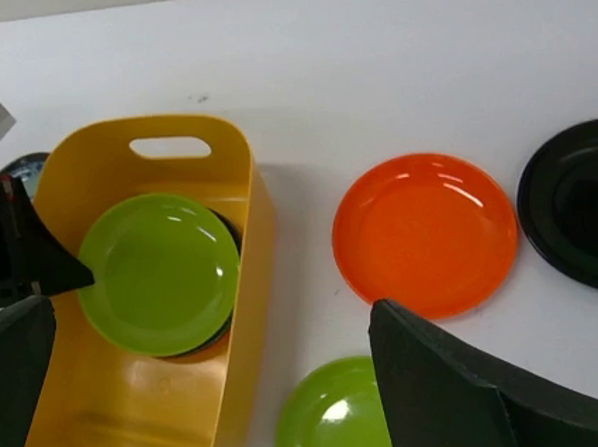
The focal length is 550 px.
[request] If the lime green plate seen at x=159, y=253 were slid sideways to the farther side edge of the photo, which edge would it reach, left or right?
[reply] right
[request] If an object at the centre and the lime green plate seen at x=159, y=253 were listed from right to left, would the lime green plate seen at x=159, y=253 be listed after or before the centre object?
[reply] after
